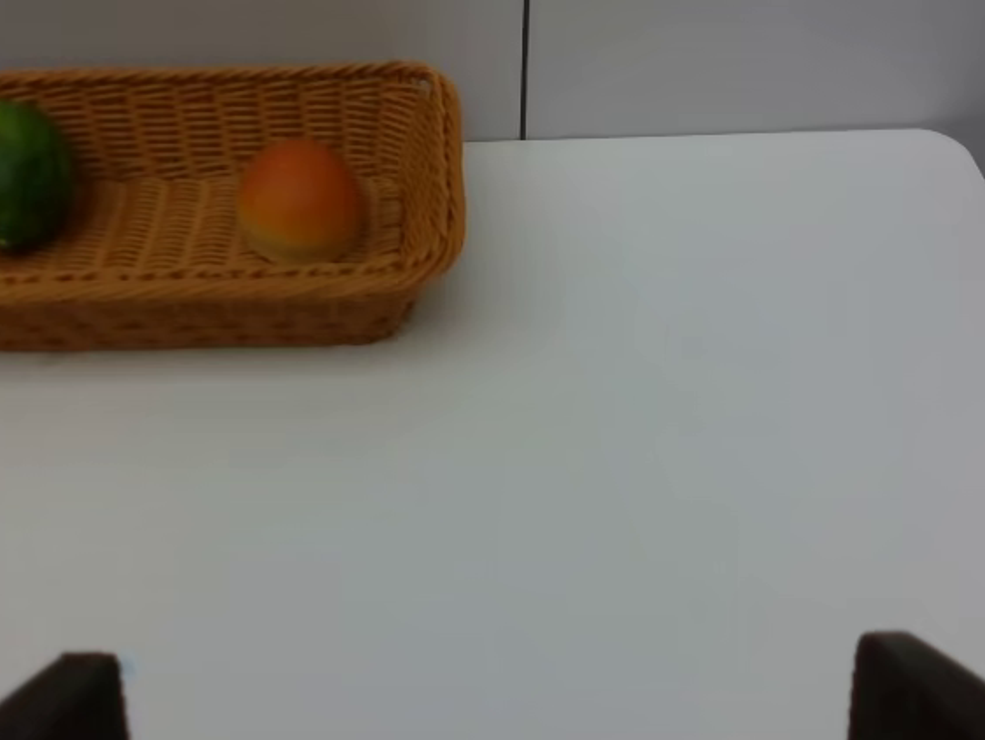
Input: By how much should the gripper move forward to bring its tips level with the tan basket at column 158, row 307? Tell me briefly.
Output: 38.9 cm forward.
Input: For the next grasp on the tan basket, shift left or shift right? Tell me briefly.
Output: For the tan basket, it's left.
